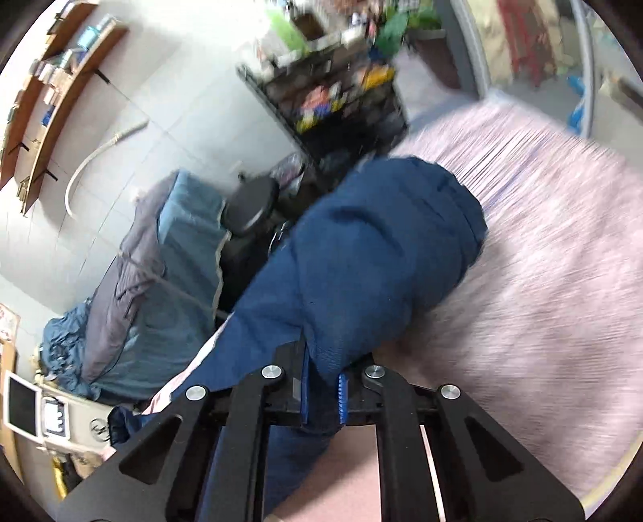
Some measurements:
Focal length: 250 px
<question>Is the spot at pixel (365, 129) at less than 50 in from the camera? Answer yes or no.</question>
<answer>Yes.</answer>
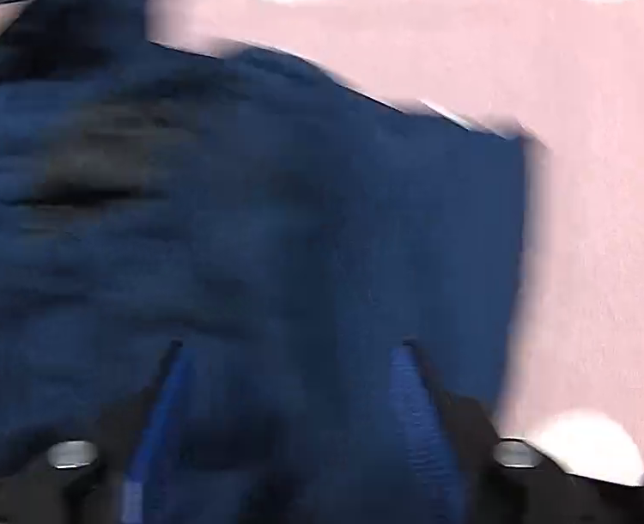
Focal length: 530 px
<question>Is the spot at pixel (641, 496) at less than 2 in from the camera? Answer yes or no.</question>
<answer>No.</answer>
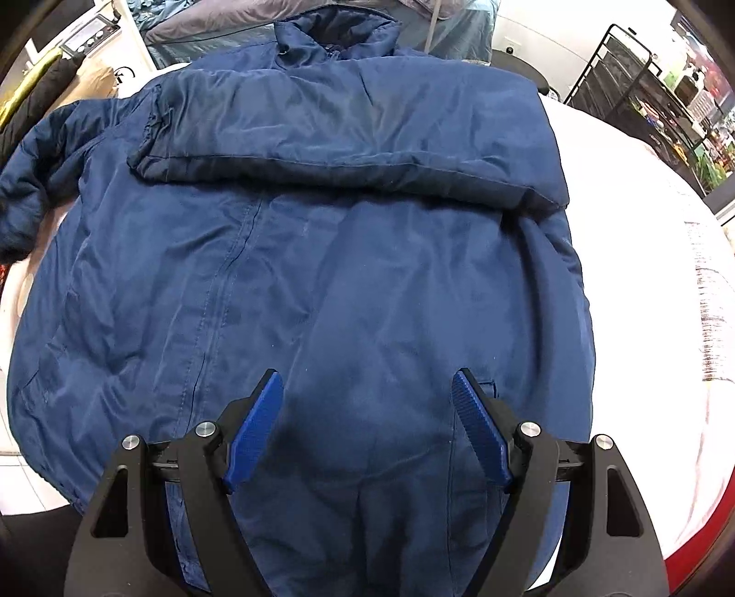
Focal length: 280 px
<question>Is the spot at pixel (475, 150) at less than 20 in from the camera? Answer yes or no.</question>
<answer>Yes.</answer>
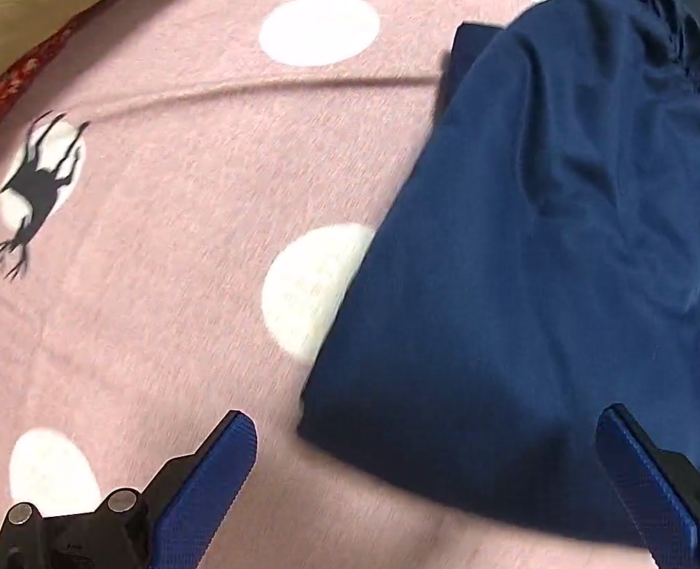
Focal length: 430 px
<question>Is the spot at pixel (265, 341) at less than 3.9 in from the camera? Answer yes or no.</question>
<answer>No.</answer>
